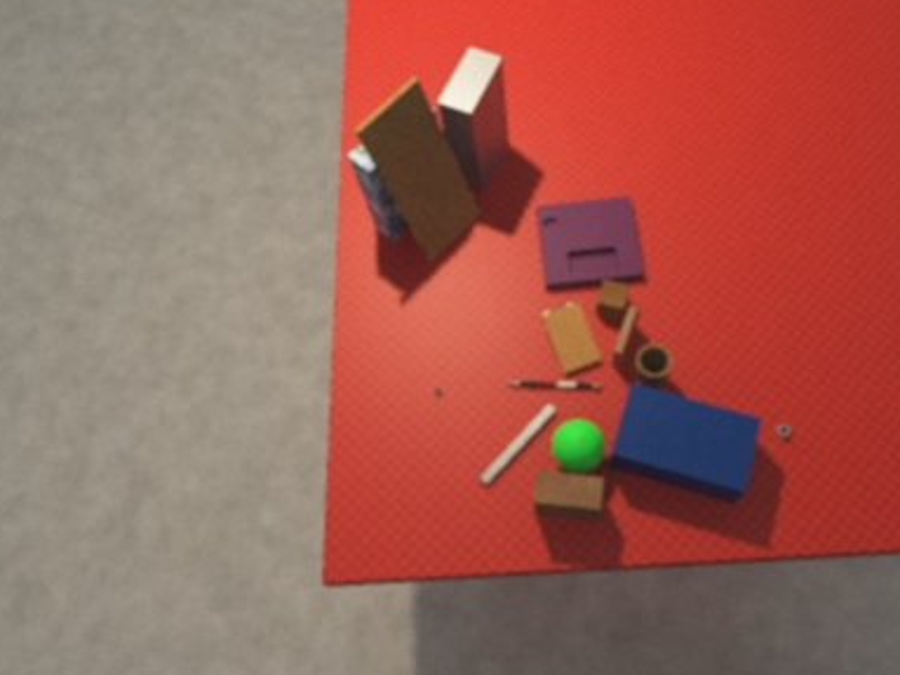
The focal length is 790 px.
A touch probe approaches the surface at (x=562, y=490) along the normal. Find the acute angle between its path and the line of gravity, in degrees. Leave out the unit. 0
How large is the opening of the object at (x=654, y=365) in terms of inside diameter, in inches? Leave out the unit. 1.5
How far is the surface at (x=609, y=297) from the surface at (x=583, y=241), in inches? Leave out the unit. 4.5
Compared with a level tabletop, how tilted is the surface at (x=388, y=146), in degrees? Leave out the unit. 71
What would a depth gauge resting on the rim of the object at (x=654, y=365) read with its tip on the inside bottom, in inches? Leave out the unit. 2.3
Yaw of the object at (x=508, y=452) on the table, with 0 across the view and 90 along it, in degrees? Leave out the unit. 46
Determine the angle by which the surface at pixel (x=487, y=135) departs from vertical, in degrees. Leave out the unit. 0
